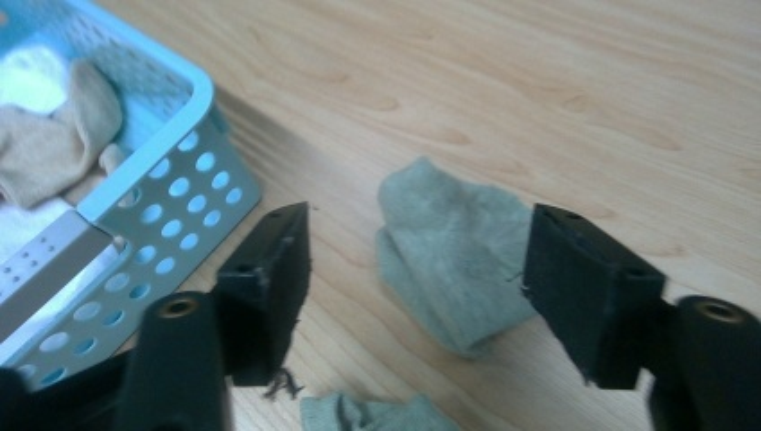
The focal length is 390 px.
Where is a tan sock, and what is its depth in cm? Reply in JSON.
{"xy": [51, 135], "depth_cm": 22.5}
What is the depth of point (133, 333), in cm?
18.8
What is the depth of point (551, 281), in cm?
8.9
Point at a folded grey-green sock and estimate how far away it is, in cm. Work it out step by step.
Pixel: (453, 261)
Edges: (453, 176), (456, 352)
Size in the image = √((456 − 453)² + (352 − 176)²) = 176 px
Physical size ≈ 8.8 cm
Distance = focal length × physical size / size in the image = 390 × 8.8 / 176 = 19.5 cm
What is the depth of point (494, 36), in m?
0.26
